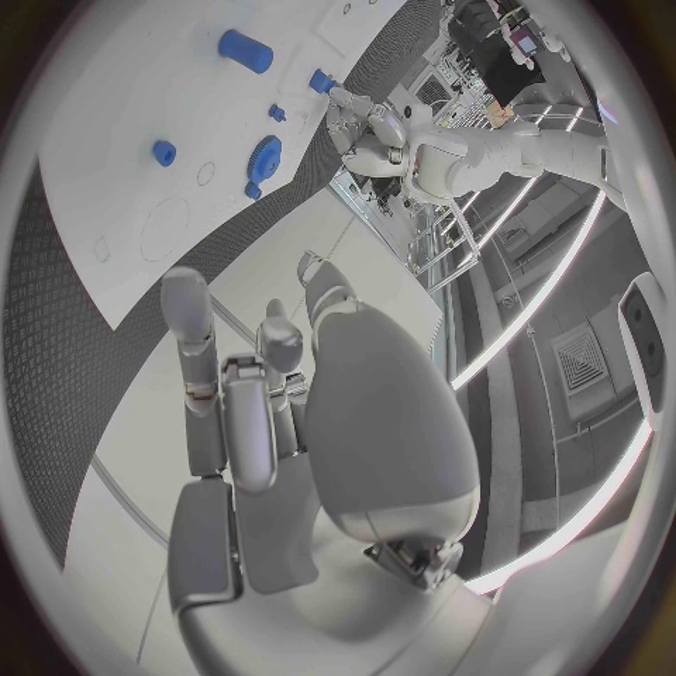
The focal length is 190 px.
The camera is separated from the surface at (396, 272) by 133.4 cm.
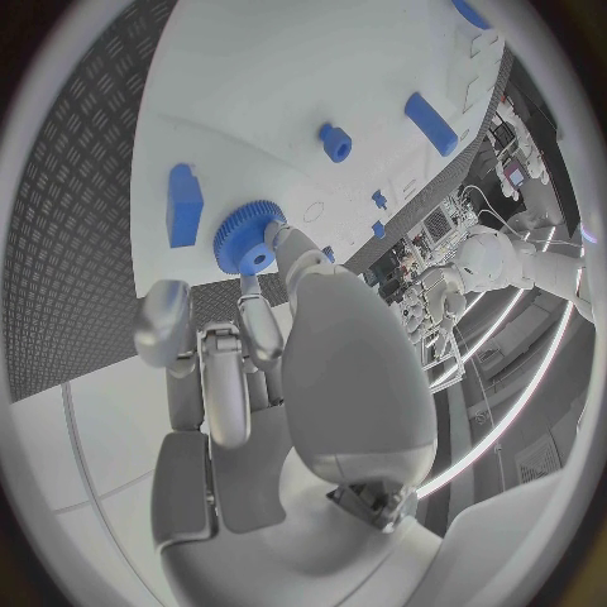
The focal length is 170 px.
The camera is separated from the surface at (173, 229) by 5.7 cm.
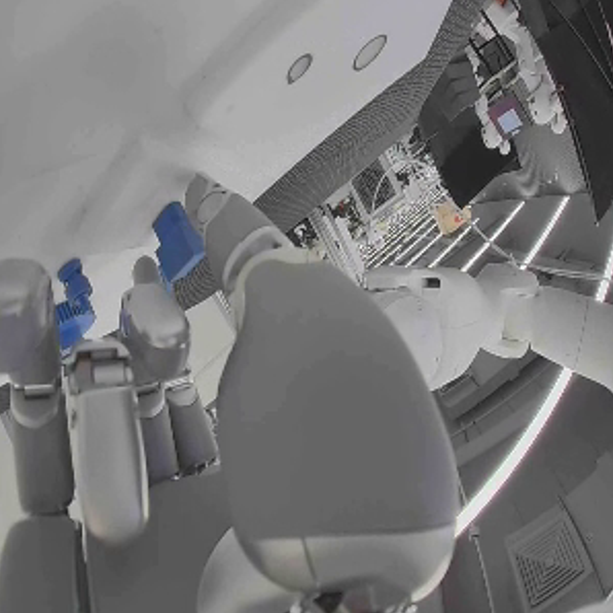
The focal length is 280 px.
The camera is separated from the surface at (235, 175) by 16.1 cm.
